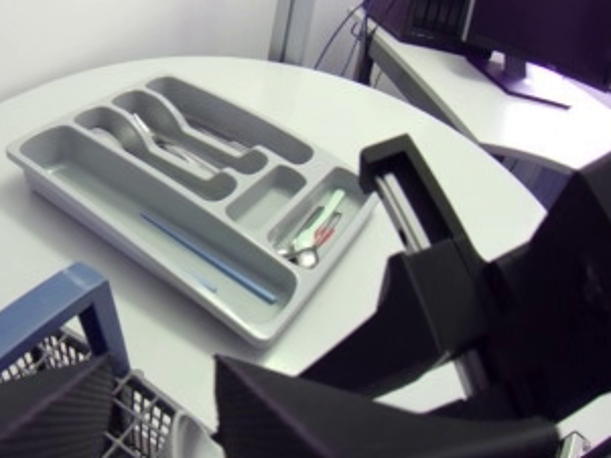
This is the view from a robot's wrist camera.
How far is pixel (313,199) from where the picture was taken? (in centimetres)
It's about 54.4 centimetres away.
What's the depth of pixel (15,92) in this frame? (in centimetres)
Estimated at 62.5 centimetres.
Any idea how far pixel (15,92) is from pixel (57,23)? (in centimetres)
Straight line: 14.0 centimetres.
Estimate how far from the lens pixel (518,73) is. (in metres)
Around 1.261 metres.
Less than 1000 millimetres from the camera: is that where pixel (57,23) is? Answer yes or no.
Yes
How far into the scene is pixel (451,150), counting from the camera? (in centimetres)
About 77.6 centimetres from the camera.
